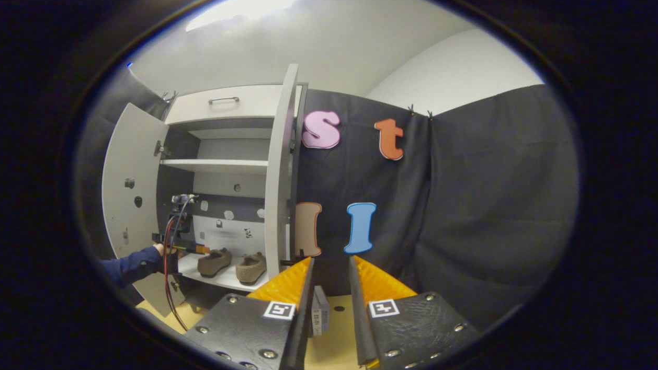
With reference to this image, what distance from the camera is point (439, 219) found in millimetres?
769

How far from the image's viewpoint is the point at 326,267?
2.396 feet

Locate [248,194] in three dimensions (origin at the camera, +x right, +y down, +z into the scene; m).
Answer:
(-0.351, 0.046, 0.678)

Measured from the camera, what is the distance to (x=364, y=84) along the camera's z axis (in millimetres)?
1824

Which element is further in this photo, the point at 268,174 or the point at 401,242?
the point at 401,242

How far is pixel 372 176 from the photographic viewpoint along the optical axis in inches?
30.51

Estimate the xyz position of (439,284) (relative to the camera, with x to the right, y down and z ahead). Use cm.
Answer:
(60.2, 61.1, 62.3)

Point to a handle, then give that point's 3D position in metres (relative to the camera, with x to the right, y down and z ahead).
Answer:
(223,100), at (-0.332, -0.305, 0.389)

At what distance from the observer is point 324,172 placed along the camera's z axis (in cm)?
72.5

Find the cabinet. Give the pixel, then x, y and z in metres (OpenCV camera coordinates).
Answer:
[225, 164], at (-0.291, -0.066, 0.409)

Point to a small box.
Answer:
(319, 313)

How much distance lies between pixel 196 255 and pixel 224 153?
562mm

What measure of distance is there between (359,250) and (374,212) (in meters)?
0.229

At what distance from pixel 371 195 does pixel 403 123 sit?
54.1cm

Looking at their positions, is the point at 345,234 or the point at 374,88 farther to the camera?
the point at 374,88

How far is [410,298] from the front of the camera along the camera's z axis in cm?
6.1

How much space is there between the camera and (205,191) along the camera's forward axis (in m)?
0.629

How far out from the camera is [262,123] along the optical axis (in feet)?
1.484

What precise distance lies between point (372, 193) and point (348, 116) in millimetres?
451

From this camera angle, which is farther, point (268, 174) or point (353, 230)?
point (353, 230)
